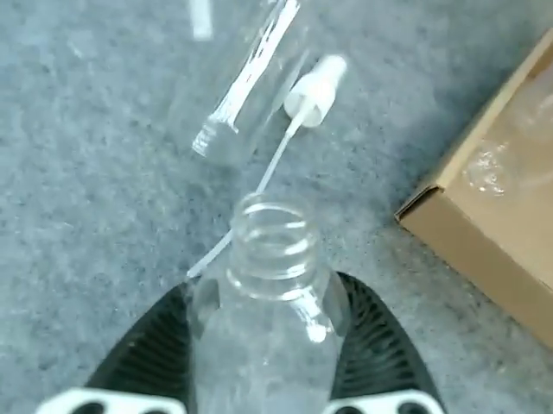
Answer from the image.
> depth from camera for the point at x=223, y=182
Answer in cm.
19.3 centimetres
> How far from the camera would you say the point at x=75, y=151 is? Answer in cm.
18.6 centimetres
> I'm trying to tell which is farther from the camera, the point at x=443, y=134 or the point at x=110, y=332.
the point at x=443, y=134
